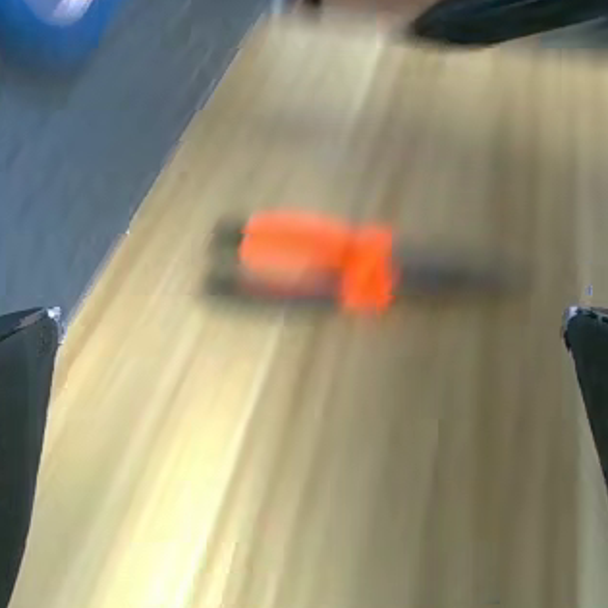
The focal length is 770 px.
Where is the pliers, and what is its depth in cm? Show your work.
Position in the image: (288, 255)
Endpoints: (210, 247), (507, 284)
Span in the image = sqrt((507 - 210)^2 + (284 - 247)^2) = 299 px
True span: about 15.0 cm
Depth = focal length * true span / span in the image = 770 * 15.0 / 299 = 38.6 cm
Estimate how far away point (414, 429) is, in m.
0.321
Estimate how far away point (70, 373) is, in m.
0.341
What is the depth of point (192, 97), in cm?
46.0
